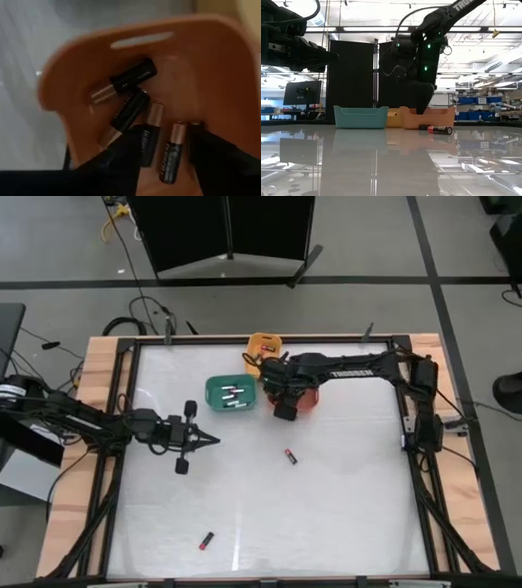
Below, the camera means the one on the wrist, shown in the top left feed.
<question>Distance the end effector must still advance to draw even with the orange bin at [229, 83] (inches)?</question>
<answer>0.5 inches</answer>
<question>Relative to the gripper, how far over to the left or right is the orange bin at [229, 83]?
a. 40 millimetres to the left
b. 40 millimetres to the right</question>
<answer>b</answer>
